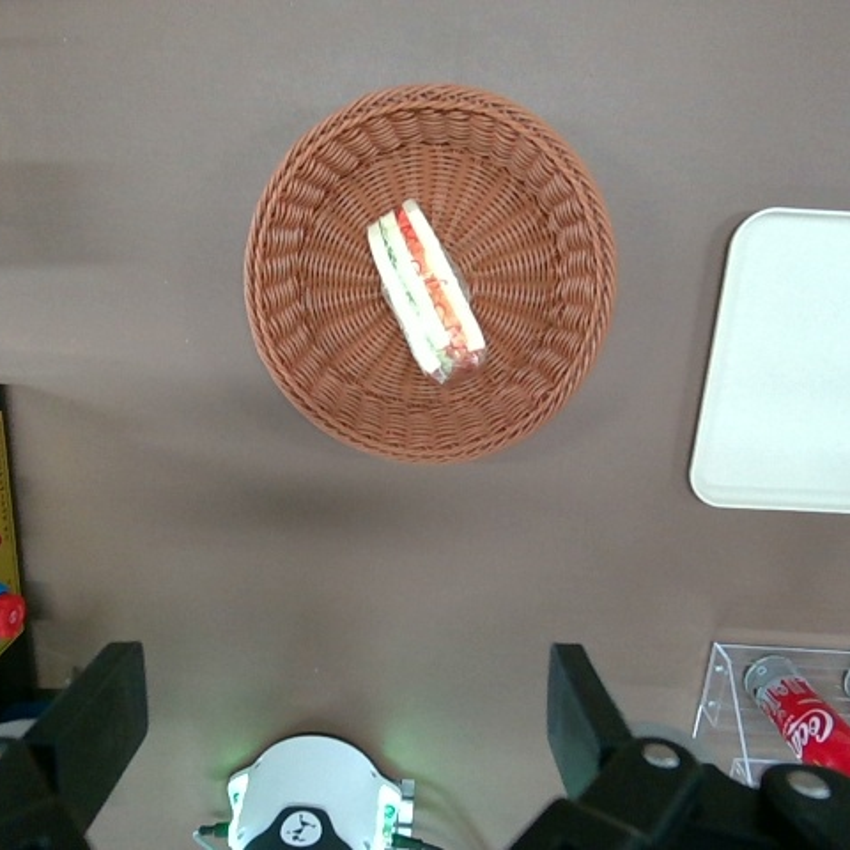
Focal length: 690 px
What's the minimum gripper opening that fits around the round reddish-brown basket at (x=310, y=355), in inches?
approx. 11.4 inches
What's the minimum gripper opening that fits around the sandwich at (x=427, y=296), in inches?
approx. 2.1 inches
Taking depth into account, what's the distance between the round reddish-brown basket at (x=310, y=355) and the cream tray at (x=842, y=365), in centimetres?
approx. 46.8 centimetres
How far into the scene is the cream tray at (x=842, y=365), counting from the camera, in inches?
approx. 23.8 inches
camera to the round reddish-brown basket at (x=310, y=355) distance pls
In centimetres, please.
approx. 59.2 centimetres
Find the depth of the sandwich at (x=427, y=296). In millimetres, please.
approx. 505 millimetres
